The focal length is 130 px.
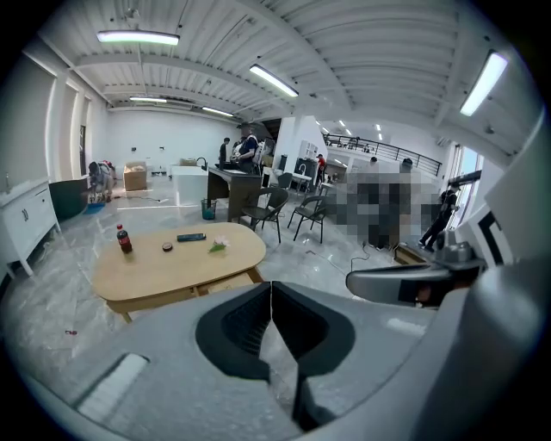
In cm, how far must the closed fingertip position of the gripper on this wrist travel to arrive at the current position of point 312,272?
138.8

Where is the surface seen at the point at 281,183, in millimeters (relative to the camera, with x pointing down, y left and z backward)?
(-934, -228, -3225)

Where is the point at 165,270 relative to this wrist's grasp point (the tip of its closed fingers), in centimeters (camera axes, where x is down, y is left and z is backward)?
(18.1, 50.3, -37.7)

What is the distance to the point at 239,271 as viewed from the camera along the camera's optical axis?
2.034 ft

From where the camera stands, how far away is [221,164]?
1.599 metres

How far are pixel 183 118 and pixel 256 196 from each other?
4720 mm

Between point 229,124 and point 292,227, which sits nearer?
point 292,227

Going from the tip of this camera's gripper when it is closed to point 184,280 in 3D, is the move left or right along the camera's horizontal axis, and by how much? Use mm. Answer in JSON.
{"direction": "left", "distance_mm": 388}

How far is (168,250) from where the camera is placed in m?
0.589

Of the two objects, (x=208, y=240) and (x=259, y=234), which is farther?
(x=259, y=234)

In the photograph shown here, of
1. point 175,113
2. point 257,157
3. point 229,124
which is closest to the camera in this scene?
point 257,157

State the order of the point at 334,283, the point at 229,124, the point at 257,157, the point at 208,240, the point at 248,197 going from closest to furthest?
the point at 208,240
the point at 334,283
the point at 248,197
the point at 257,157
the point at 229,124

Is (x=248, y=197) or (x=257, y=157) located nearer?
(x=248, y=197)

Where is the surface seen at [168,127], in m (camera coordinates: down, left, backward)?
(-3.207, 3.609, -3.251)

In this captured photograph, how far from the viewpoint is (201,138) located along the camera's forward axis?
13.508ft

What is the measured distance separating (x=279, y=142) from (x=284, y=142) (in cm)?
19.2

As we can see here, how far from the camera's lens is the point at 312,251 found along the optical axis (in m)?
1.667

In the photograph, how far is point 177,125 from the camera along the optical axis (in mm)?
3403

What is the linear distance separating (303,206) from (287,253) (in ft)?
2.877

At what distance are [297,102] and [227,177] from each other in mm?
3470

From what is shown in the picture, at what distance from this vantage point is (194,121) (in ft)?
12.027

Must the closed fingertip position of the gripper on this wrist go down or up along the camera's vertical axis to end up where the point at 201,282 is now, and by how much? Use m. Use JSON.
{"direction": "down", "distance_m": 0.221}

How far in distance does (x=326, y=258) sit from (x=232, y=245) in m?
1.293

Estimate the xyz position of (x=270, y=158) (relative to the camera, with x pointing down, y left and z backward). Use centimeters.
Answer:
(-228.2, 4.9, -461.6)

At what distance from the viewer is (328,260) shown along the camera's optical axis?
5.081 ft

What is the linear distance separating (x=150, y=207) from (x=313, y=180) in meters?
4.276

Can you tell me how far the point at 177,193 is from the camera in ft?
6.457
